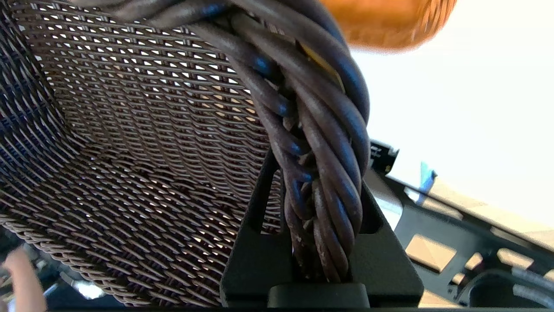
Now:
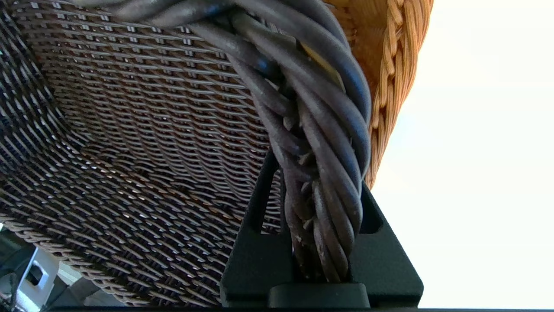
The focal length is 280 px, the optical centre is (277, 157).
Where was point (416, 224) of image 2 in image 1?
[483, 103]
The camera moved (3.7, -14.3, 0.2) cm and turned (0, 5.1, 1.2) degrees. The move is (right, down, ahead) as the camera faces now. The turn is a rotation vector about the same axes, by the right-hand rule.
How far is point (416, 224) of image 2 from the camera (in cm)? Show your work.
Same point in image 1: (483, 103)
Lens distortion: small
With the camera's turn undone = (483, 103) rotated by (0, -5.1, -1.2) degrees = (446, 102)
Shift in y = 102 − 224 = -122 px
Pixels from centre = 102 − 157 = -55 px
Depth = (focal length × move down − pixels from centre × move ahead) ÷ shift = (280 × (-14.3) − (-55) × 0.2) ÷ (-122) = (-4004 − (-11)) ÷ (-122) = -3993 ÷ (-122) = 32.7 cm
